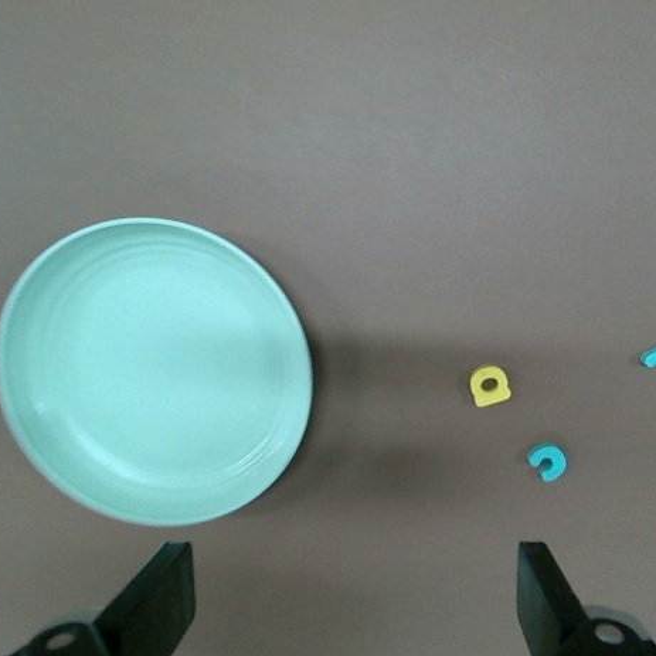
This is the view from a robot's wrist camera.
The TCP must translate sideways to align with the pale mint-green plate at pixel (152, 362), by 5.8in to the left.
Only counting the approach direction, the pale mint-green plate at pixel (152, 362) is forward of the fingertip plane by 7.9in.
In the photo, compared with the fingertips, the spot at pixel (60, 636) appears lower.
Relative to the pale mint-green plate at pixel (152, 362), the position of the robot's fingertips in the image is lower.
